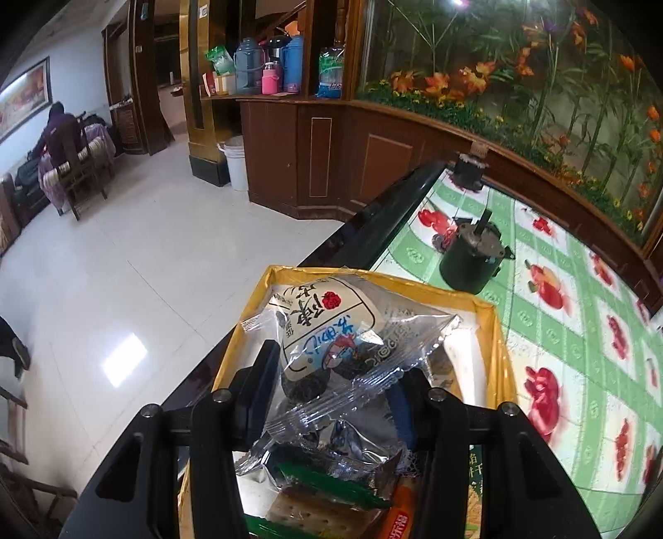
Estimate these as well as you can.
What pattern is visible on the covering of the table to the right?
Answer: The covering has a green and white checked pattern decorated with red fruit.
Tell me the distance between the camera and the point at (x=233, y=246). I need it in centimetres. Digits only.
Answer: 136.8
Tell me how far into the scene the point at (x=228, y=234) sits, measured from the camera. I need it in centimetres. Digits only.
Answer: 143.2
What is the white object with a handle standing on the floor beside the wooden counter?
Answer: A white bucket.
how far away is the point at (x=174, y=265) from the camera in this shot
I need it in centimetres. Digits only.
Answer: 123.6
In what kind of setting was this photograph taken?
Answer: It was taken in an indoor room with a pale, glossy tiled floor, tables and chairs.
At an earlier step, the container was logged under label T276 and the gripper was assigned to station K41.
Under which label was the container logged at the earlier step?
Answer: The container was logged under label T276.
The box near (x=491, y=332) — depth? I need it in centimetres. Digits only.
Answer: 17.2
